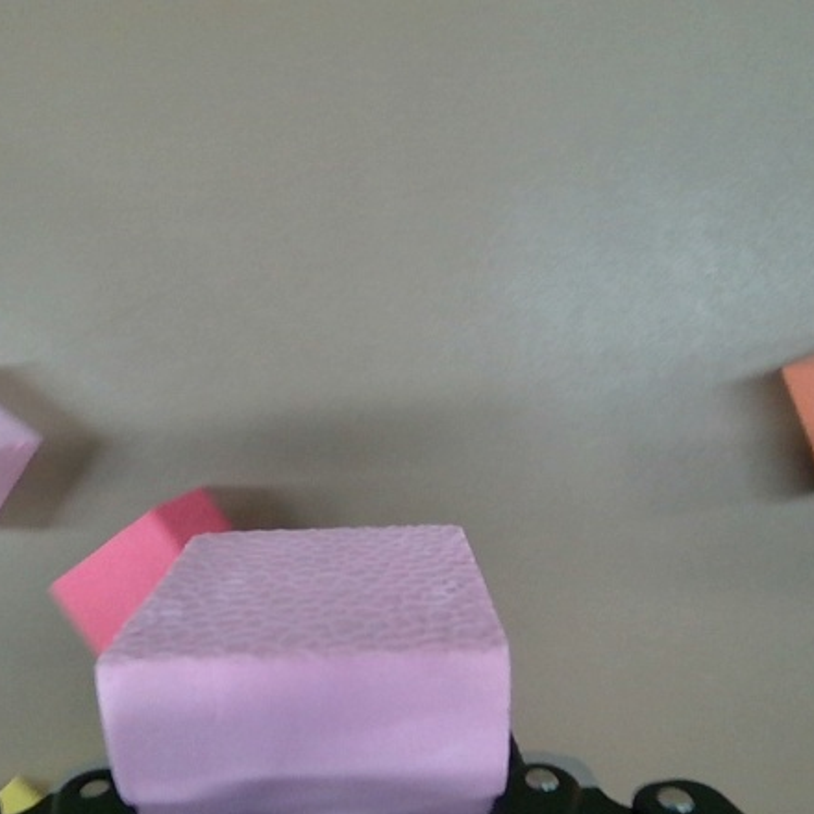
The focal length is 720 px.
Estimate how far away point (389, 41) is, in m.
0.32
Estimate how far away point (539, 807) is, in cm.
10.6
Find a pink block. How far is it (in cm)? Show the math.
Location: (106, 587)
Edges: (72, 620), (219, 510)
Apparent span = √((219 − 72)² + (620 − 510)²) = 184 px
Physical span ≈ 8.0 cm
Depth = focal length × physical span ÷ apparent span = 720 × 8.0 ÷ 184 = 31.3 cm
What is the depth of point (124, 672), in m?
0.10
